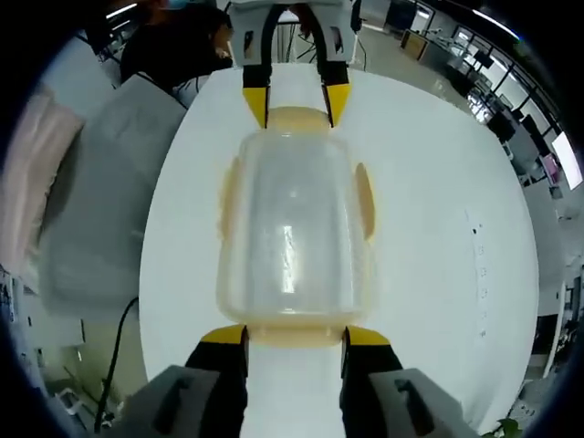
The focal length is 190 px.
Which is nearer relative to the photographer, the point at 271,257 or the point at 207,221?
the point at 271,257

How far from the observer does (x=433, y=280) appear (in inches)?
8.98

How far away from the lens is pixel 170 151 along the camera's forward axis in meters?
0.281

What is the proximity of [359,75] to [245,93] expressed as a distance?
1.519 feet

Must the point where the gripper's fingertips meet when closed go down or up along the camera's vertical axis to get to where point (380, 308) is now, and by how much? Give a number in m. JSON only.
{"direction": "down", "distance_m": 0.042}

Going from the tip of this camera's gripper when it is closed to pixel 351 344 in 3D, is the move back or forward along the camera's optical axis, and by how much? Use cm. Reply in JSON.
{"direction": "back", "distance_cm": 4.4}

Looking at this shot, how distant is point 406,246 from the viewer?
24.2 centimetres

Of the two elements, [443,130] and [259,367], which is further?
[443,130]

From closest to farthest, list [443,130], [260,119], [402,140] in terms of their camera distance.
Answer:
[260,119] → [402,140] → [443,130]

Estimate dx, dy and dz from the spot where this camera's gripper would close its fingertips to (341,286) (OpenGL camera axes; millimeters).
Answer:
(34, 5, -45)

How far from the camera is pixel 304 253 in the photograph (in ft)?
0.597

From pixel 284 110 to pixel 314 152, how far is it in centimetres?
6.7

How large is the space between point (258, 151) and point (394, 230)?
0.213m

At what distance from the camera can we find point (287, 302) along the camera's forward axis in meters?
0.166

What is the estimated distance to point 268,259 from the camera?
0.180 m

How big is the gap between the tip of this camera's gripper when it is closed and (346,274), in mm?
66

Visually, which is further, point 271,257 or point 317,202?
point 317,202

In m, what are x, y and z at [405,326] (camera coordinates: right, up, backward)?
(0.155, -0.127, -0.210)

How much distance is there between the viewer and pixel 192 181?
0.261m

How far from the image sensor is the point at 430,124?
33.4 centimetres

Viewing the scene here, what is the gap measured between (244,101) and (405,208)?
36.6 centimetres

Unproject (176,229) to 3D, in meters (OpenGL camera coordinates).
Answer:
(-0.167, 0.007, -0.238)

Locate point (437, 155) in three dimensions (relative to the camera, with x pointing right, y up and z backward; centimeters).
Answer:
(31.0, 16.9, -30.1)

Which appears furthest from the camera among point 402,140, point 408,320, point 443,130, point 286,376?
point 443,130

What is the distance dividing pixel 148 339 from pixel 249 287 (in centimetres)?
20.4

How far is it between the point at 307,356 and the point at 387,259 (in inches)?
6.38

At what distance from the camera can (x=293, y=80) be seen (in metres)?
0.347
